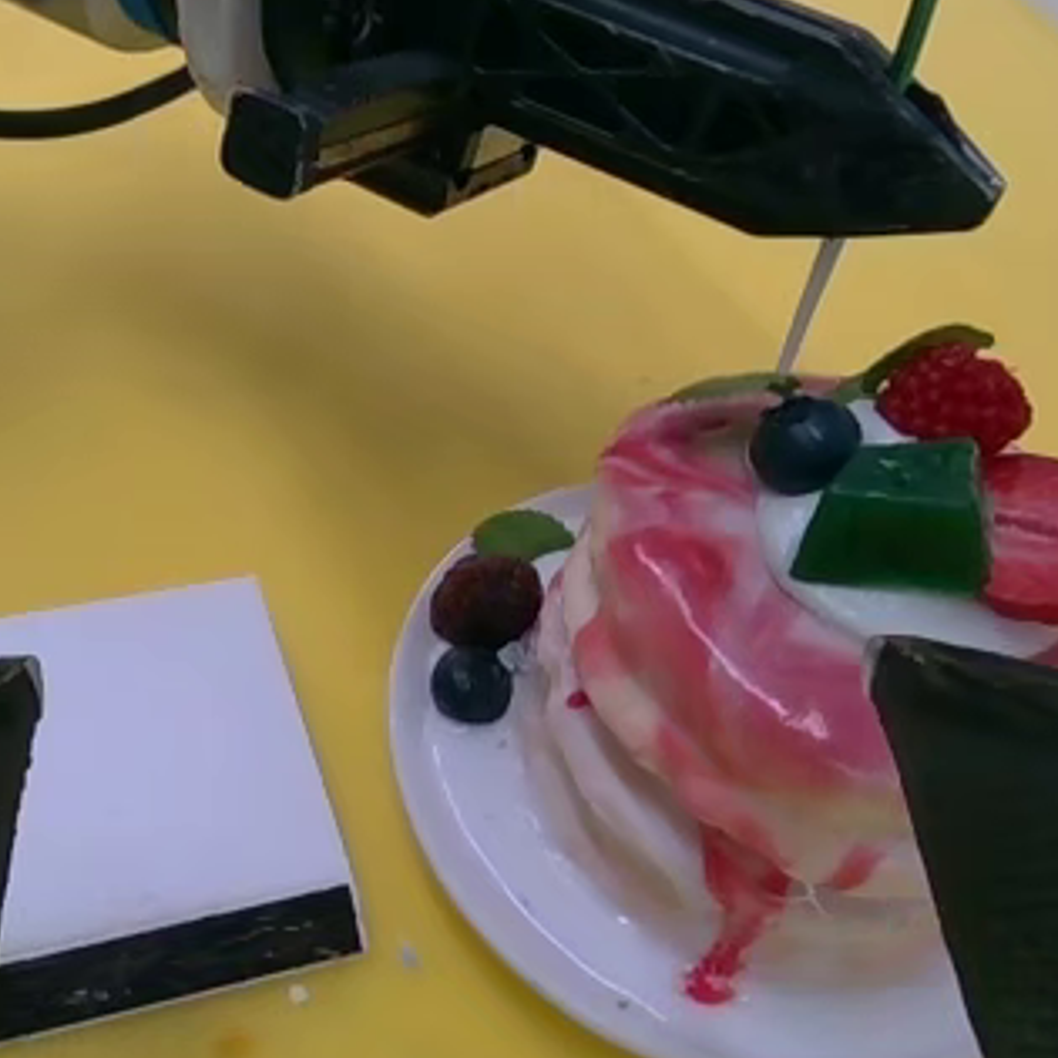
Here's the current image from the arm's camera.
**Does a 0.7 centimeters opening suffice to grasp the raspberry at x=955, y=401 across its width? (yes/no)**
No

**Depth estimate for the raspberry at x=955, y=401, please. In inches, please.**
6.8 inches

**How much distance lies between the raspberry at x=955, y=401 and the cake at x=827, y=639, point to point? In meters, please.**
0.038 meters

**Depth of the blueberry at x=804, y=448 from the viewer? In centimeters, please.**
17.3 centimeters

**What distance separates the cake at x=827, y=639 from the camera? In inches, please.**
6.6 inches

